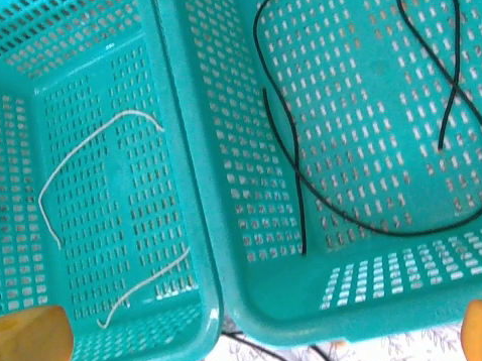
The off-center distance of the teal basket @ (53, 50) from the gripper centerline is 0.221 m left.
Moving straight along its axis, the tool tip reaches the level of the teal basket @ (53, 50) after 0.366 m.
